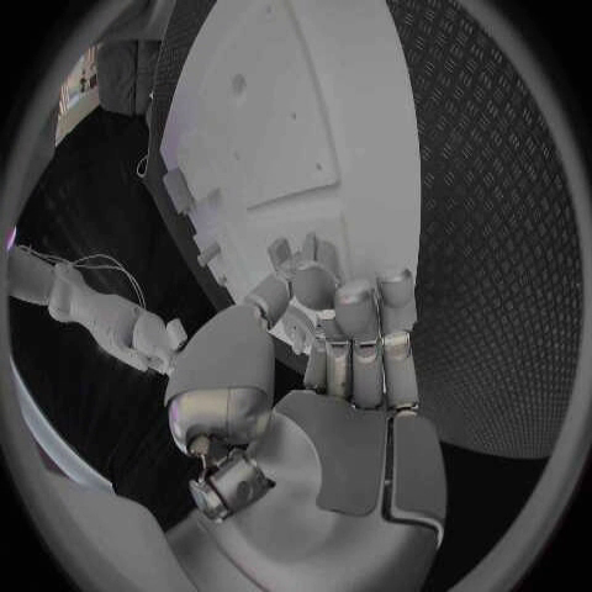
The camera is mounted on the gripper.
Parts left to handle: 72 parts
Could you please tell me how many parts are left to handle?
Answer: 72 parts
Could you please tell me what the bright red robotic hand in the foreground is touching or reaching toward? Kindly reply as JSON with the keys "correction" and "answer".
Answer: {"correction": "The robotic hand in the foreground is grey, not bright red.", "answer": "A large pale panel-like object"}
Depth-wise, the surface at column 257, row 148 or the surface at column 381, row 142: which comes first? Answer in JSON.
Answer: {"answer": "surface at column 381, row 142"}
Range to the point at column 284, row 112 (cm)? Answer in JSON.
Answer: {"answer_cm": 8.4}
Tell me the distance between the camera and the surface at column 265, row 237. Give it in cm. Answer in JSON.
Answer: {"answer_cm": 16.8}
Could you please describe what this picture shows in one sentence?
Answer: A fisheye wrist-camera view shows a grey robotic hand with jointed fingers at a large pale panel-like object, with a dark textured surface to the right and another robotic arm to the left.
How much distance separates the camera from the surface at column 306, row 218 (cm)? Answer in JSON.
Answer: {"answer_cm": 12.5}
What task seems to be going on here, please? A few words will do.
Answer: Handling a large pale panel-like object
